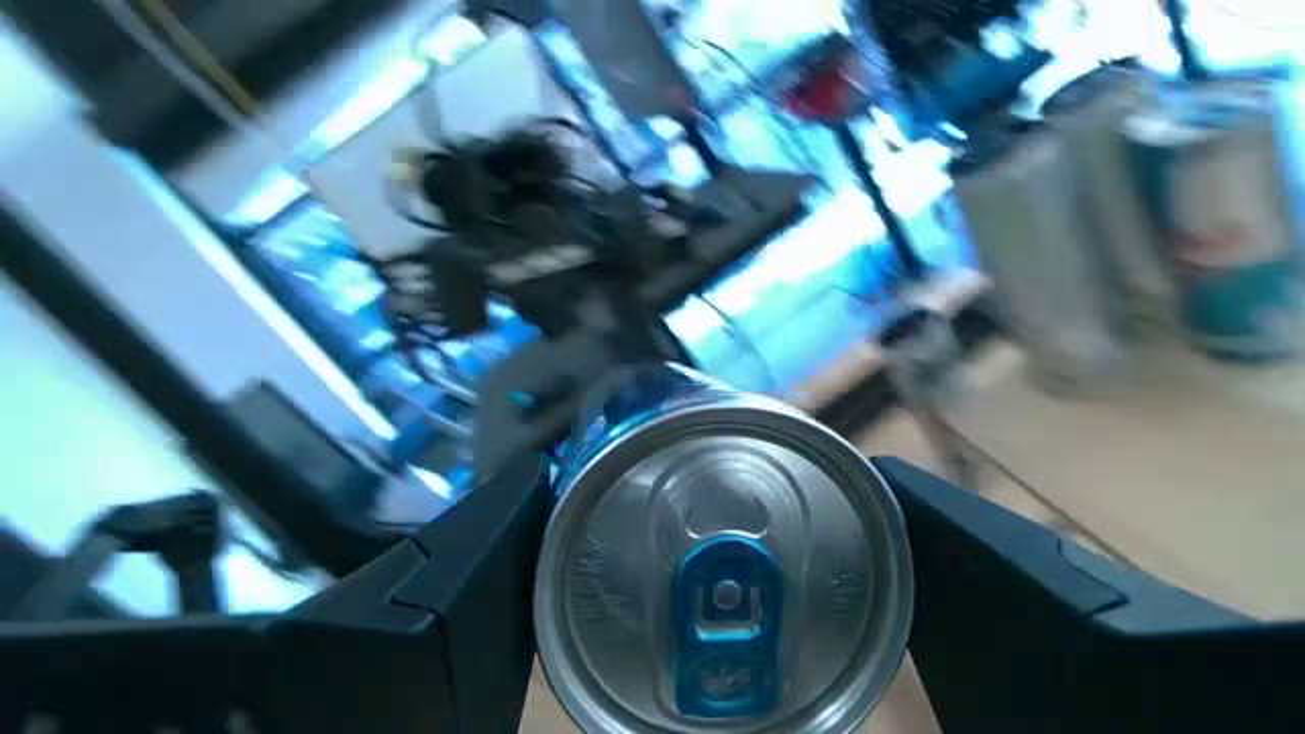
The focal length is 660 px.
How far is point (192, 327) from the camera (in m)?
3.069
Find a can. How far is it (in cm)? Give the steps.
Pixel: (722, 582)
Opposite edges: (541, 549), (908, 549)
Size in pixels = 908 - 541 = 367 px
Real size ≈ 4.8 cm
Depth = focal length × real size / size in pixels = 660 × 4.8 / 367 = 8.6 cm
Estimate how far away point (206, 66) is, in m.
2.943
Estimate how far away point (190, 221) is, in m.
3.066
